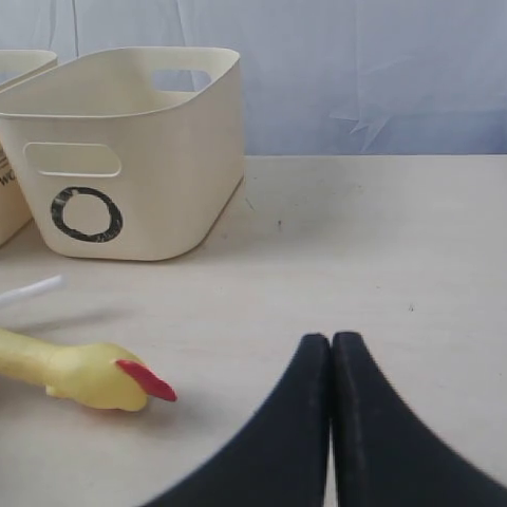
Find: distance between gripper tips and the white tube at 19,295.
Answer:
roughly 37.6 centimeters
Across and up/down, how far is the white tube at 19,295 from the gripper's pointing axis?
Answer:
23.8 centimeters left, 11.7 centimeters down
